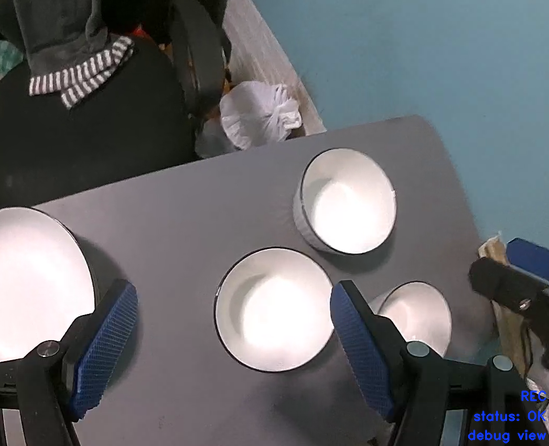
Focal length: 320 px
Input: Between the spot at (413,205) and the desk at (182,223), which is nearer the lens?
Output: desk at (182,223)
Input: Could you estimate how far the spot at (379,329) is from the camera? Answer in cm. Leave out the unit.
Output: 8.9
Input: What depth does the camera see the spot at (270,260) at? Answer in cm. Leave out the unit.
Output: 29.5
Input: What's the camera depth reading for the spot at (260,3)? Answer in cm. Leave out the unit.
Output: 76.6
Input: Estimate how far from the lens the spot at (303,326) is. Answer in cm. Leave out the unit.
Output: 30.5
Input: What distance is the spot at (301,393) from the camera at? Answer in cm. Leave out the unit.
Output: 31.0
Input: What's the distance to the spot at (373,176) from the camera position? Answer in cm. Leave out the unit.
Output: 34.2
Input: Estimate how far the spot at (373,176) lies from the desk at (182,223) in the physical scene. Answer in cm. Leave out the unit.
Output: 21.1
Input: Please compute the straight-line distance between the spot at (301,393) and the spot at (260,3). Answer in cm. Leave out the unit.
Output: 92.7
